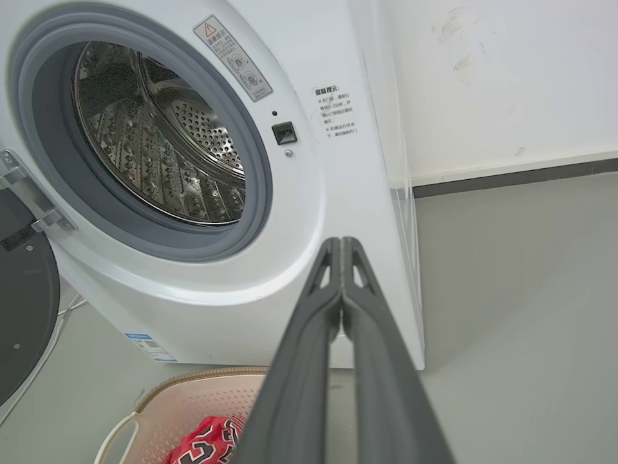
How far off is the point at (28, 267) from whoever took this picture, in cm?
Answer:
About 48.5 centimeters from the camera.
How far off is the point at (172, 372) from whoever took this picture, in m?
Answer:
It's about 0.762 meters away.
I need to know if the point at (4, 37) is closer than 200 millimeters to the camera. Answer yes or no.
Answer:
No.
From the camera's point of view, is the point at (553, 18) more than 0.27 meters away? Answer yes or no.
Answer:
Yes.
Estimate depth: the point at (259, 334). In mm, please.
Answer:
Its depth is about 574 millimeters.
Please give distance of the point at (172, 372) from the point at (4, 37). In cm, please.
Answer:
My estimate is 67.9 centimeters.
